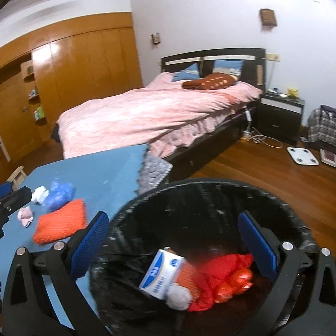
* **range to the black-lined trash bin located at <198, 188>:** 314 millimeters.
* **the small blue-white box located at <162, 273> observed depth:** 265 millimeters.
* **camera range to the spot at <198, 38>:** 1746 millimeters.
